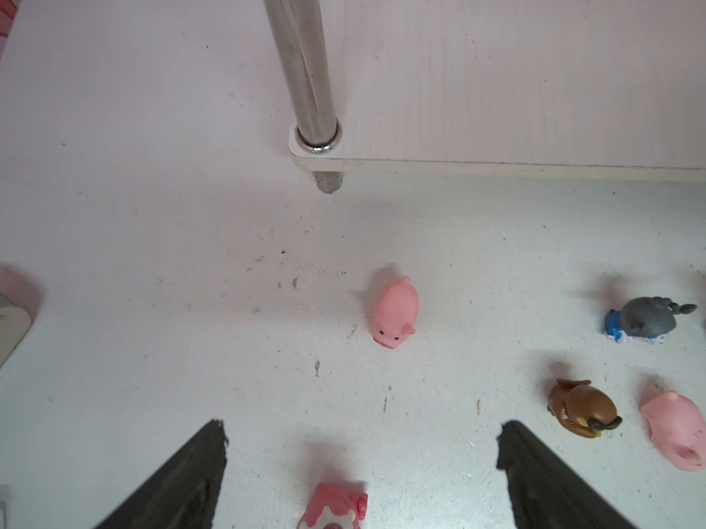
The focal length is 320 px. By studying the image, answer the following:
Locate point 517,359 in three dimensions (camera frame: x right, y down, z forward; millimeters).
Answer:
(125, 67, 243)

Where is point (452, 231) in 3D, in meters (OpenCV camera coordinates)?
(0.083, -0.026, 0.266)

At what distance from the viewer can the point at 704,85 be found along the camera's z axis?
0.217 m

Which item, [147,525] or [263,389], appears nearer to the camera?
[147,525]

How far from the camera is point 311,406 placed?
0.239 meters

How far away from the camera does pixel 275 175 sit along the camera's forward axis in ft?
0.918

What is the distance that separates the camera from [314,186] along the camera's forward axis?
277 millimetres

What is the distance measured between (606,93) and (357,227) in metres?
0.198

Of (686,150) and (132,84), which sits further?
(132,84)

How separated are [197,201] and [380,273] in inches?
6.50

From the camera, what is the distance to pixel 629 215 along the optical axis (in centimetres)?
26.5

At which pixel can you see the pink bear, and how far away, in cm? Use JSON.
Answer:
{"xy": [331, 522], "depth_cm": 18.1}

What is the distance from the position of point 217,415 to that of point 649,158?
0.341 metres

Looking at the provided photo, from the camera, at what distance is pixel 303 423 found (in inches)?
9.33

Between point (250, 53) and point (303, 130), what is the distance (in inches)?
6.79

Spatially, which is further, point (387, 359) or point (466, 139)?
point (387, 359)

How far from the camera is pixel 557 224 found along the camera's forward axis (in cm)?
26.5

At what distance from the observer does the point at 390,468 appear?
229 millimetres
